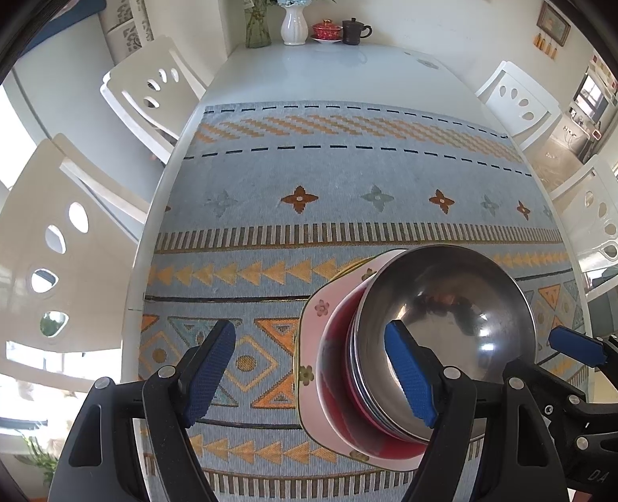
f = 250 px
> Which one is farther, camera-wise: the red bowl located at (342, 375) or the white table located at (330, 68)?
The white table.
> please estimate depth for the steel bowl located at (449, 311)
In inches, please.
Approximately 5.6 in.
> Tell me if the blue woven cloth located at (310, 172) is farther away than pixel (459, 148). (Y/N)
N.
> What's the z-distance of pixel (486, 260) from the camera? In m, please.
Approximately 0.130 m.
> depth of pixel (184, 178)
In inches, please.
Approximately 12.6 in.
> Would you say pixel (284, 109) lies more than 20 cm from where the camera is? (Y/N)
Y.
